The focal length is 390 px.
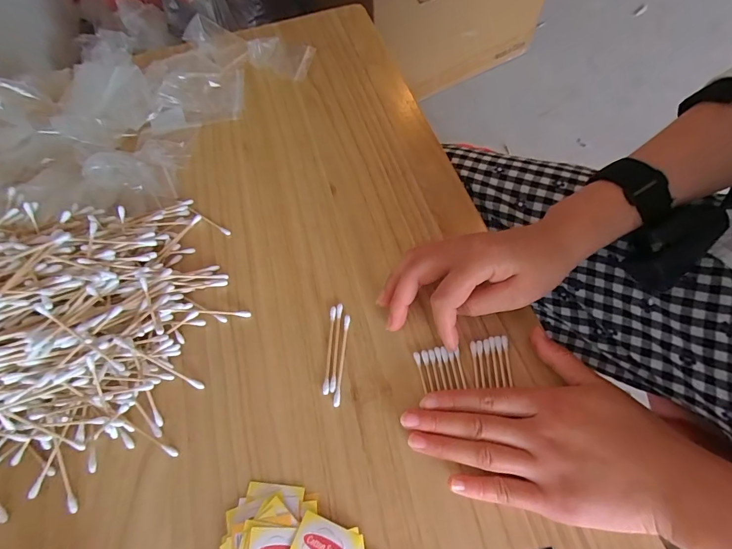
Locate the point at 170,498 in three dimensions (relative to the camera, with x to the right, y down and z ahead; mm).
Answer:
(-134, 153, 264)

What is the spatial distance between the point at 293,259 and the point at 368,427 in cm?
15.8

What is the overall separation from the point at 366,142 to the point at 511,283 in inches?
9.40

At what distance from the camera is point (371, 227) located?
363 millimetres

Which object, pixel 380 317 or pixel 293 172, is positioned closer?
pixel 380 317

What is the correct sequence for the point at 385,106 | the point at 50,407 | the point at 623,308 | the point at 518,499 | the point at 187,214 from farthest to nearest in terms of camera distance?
the point at 385,106 > the point at 187,214 > the point at 623,308 > the point at 50,407 > the point at 518,499

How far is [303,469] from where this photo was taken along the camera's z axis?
267mm

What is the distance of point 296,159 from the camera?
16.47 inches

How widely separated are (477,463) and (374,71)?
451 mm

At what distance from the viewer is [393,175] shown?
0.398 meters

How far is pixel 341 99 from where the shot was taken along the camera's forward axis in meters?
0.468

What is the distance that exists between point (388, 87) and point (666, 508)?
1.502 ft

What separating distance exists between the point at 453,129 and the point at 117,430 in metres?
1.654

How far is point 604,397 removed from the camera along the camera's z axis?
251 millimetres

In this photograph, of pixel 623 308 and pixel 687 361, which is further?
pixel 623 308

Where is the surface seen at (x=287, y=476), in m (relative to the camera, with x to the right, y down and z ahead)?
(-0.054, 0.139, 0.266)

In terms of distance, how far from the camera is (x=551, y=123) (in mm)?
1251

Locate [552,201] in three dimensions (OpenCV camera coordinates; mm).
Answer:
(177, -69, 366)

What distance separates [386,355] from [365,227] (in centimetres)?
12.4

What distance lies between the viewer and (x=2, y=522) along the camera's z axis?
26.1 centimetres

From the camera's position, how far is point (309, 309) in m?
0.323

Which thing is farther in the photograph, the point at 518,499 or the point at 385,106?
the point at 385,106

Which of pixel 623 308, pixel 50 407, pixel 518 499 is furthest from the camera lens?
pixel 623 308
